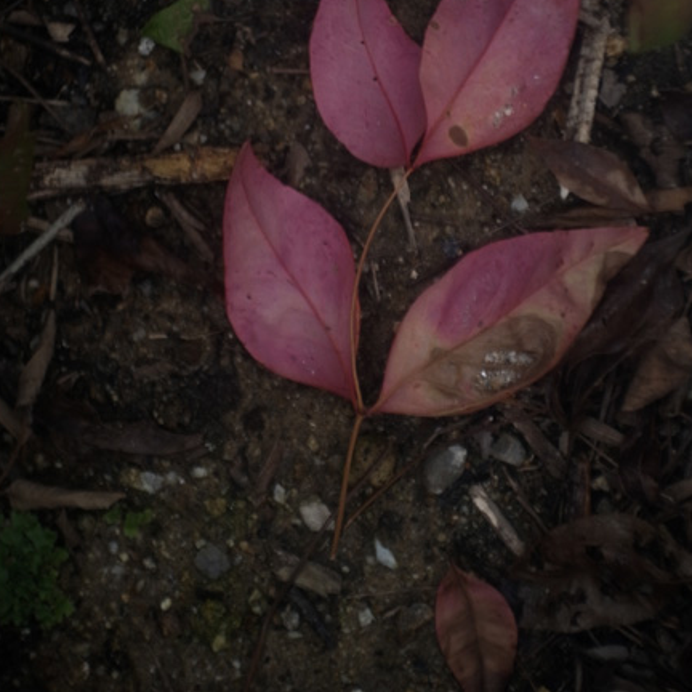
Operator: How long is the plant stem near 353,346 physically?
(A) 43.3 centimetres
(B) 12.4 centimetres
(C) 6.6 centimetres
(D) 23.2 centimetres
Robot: C
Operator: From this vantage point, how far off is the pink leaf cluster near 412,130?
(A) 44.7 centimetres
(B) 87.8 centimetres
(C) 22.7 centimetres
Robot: C
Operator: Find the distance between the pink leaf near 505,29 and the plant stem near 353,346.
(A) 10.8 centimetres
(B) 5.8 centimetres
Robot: B
